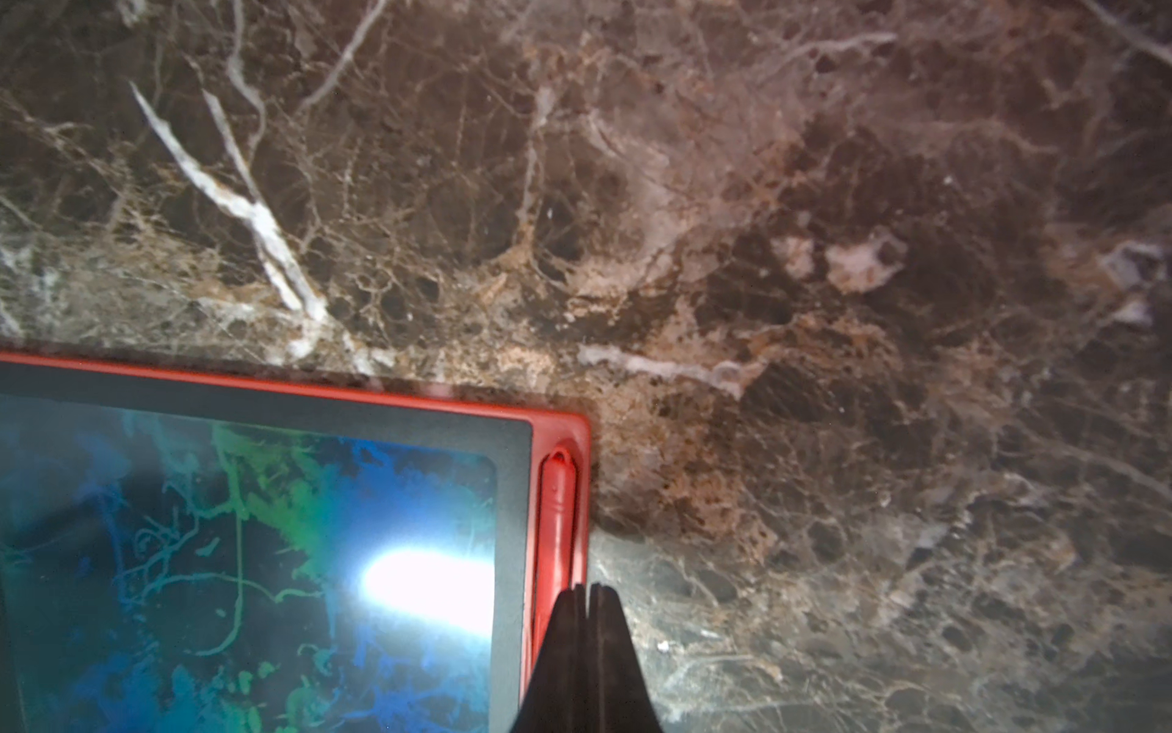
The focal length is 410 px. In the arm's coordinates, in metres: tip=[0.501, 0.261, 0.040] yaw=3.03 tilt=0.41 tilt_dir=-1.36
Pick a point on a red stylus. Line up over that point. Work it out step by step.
Red stylus: pixel (557, 507)
Going straight down, the gripper lands at: (592, 564)
Offset right in the picture ≈ -0.009 m
Offset up in the picture ≈ 0.017 m
Picture right, in the arm's axes = (cos(yaw), sin(yaw)) = (cos(3.03), sin(3.03)) = (-0.994, 0.111)
Picture up, in the arm's axes = (-sin(yaw), cos(yaw)) = (-0.111, -0.994)
Move = offset right · picture right + offset up · picture up = -0.009 · (-0.994, 0.111) + 0.017 · (-0.111, -0.994) = (0.007, -0.018) m
New position = tip + move = (0.501, 0.261) + (0.007, -0.018) = (0.508, 0.243) m
Distance to move = √(0.007² + (-0.018)²) = 0.019 m
Lined up to begin with (within 0.02 m)? 0.019 < 0.02, so yes
